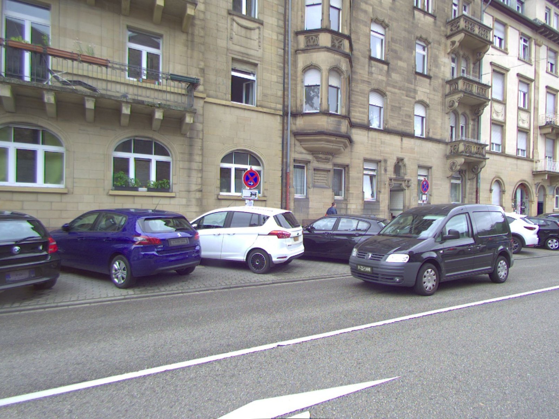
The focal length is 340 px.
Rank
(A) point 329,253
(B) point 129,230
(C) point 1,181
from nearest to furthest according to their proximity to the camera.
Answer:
(B) point 129,230 < (A) point 329,253 < (C) point 1,181

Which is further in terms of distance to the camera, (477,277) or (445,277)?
(477,277)

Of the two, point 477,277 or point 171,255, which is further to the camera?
point 477,277

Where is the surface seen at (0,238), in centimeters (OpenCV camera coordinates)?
(-436, 44, 561)

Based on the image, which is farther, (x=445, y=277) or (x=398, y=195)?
(x=398, y=195)

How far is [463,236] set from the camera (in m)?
7.15

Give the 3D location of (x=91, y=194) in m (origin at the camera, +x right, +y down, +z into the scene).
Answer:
(-6.21, -0.47, 11.69)

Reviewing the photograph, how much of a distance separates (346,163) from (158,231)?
40.1 feet

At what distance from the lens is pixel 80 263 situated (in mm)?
7450

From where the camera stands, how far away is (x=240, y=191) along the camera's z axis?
11312 mm

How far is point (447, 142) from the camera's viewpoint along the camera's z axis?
68.7ft

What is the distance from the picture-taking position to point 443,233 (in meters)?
6.98

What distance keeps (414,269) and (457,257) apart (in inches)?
49.5

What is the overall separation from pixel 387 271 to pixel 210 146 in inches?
368

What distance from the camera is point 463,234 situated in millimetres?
7082

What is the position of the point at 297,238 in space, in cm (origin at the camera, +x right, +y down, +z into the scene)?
(48, 74, 914)

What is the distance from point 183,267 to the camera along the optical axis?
7864 millimetres

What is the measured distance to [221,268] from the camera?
865cm

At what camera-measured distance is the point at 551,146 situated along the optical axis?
28.0m

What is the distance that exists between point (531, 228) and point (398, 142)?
26.0 feet

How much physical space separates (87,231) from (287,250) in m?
4.39

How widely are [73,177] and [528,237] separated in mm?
17137

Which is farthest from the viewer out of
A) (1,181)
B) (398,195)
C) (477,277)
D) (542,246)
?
(398,195)
